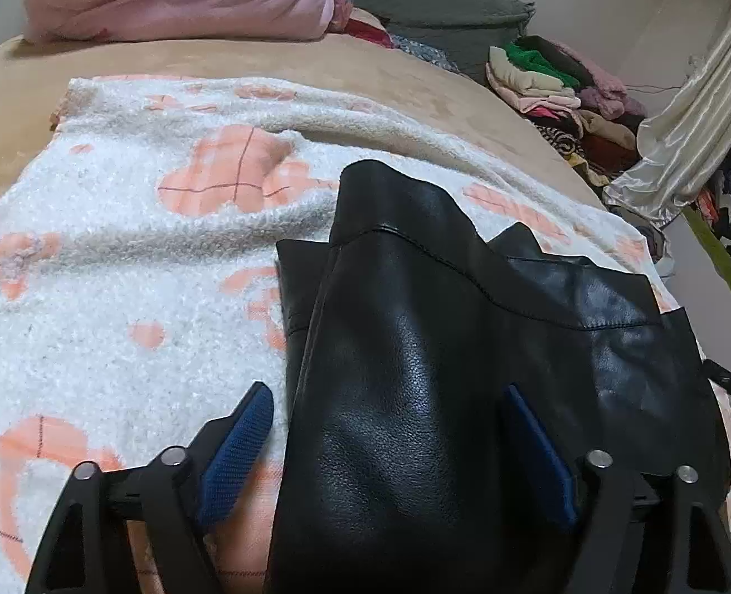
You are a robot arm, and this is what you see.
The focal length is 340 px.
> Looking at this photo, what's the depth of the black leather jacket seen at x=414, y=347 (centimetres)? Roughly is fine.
10
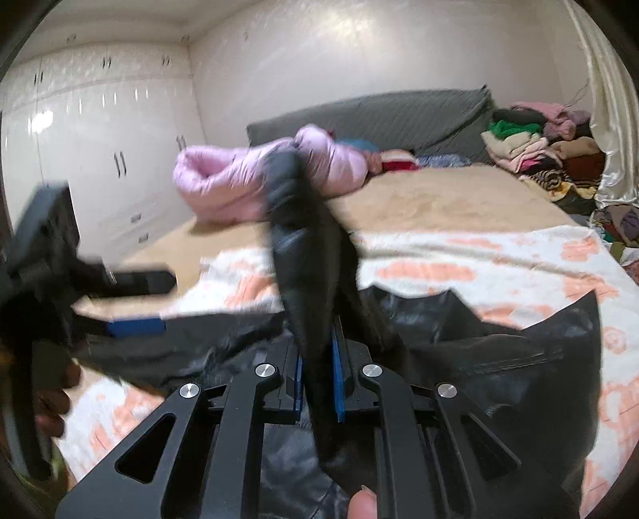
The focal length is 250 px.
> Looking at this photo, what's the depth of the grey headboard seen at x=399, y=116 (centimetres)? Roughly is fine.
157
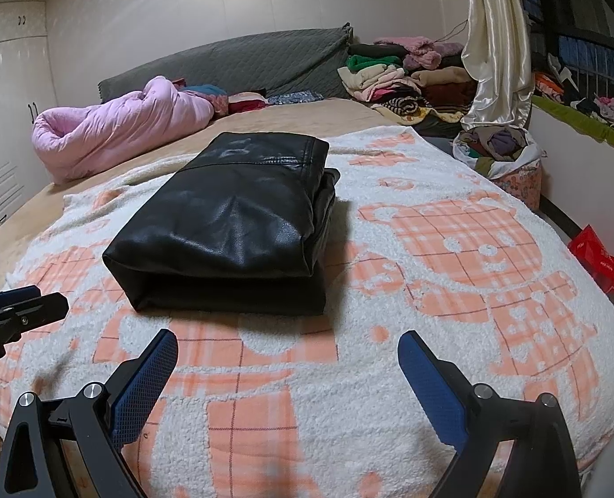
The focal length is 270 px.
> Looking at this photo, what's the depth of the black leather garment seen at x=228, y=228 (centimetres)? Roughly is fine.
21
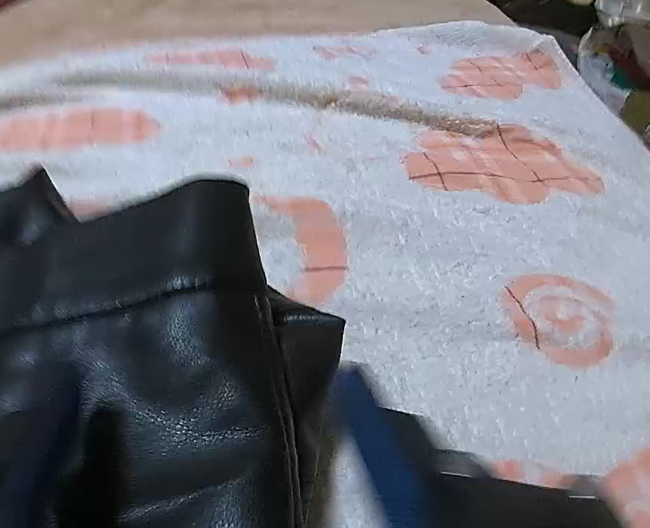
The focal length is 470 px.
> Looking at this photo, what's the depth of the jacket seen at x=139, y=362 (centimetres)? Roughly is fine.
12
